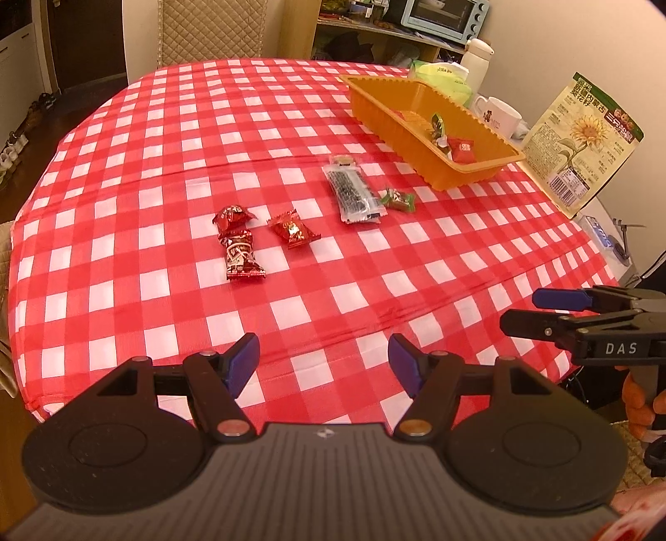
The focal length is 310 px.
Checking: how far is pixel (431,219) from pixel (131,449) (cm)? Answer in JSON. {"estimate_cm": 37.3}
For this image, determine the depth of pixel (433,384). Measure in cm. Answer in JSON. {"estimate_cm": 7.8}
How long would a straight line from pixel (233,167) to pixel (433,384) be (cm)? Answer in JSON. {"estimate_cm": 33.8}
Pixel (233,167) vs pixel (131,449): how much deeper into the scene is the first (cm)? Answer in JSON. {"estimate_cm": 30.3}
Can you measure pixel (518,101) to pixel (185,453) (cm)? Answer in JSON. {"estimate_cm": 159.2}
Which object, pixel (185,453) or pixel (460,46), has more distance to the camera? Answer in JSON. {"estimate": "pixel (460,46)"}
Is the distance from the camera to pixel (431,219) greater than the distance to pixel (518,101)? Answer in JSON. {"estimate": false}
